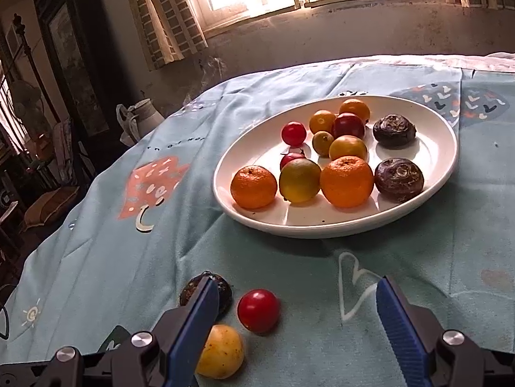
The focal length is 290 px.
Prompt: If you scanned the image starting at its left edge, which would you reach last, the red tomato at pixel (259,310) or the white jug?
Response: The red tomato

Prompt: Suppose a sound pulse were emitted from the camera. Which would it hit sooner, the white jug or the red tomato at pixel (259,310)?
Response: The red tomato

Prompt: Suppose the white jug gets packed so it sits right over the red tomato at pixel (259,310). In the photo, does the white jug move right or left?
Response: Right

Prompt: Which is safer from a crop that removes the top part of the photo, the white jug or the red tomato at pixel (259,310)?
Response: The red tomato

